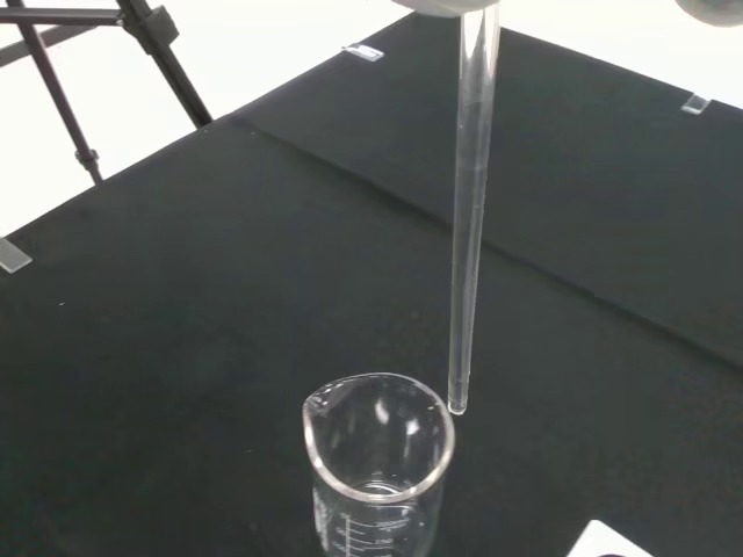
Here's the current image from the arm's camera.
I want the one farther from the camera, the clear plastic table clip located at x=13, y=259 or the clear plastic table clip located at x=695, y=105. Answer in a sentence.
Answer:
The more distant is the clear plastic table clip located at x=695, y=105.
